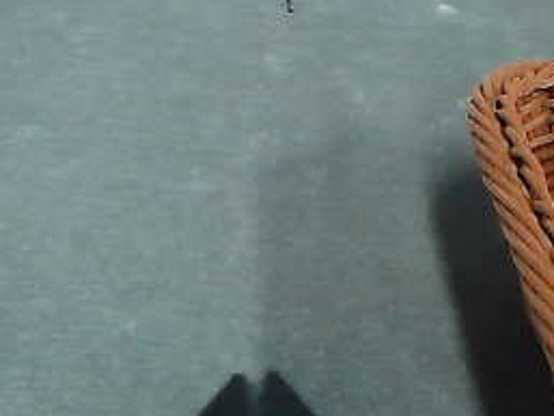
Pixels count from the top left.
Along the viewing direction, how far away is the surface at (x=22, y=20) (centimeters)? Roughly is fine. about 44 centimeters
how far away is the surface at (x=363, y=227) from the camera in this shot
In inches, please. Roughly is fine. about 14 inches
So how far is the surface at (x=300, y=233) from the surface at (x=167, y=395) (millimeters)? about 85 millimeters
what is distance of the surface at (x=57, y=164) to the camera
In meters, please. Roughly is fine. about 0.36 meters
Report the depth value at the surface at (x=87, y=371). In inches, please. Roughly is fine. about 11 inches
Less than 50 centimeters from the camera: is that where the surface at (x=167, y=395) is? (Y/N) Y
